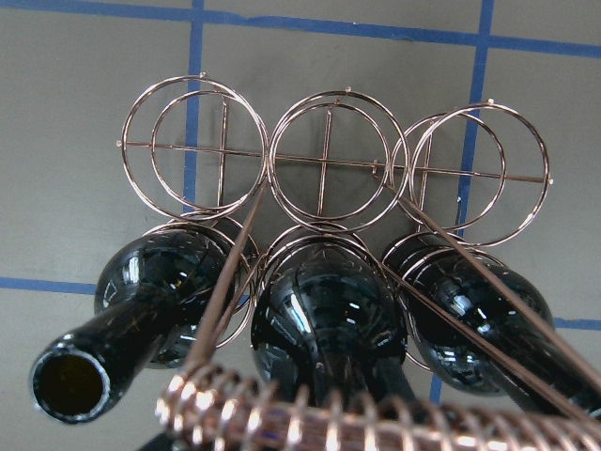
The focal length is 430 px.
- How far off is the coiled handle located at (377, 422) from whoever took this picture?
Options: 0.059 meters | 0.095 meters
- 0.095 meters
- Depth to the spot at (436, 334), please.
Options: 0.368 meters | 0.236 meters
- 0.236 meters
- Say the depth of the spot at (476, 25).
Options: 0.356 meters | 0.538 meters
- 0.356 meters
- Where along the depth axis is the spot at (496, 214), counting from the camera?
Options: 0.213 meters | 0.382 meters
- 0.382 meters
